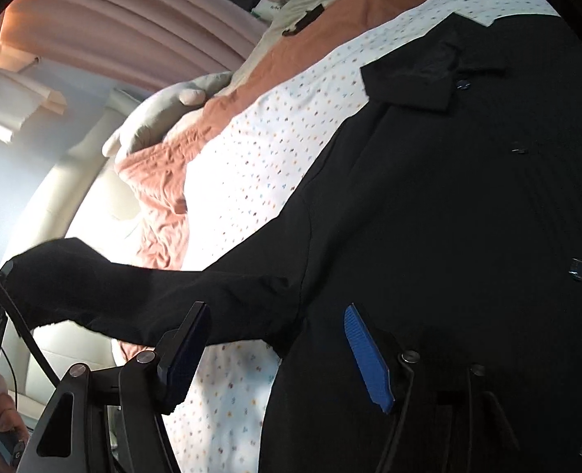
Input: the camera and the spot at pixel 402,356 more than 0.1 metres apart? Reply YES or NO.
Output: NO.
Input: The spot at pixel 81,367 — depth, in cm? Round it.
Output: Estimated at 6 centimetres.
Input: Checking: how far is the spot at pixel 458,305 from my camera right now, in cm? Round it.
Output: I'd say 12 centimetres.
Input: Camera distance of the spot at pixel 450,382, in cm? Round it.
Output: That's 6 centimetres.
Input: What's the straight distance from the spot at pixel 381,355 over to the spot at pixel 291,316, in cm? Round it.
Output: It comes to 12 centimetres.
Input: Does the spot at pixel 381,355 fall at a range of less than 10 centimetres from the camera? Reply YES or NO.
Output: YES.
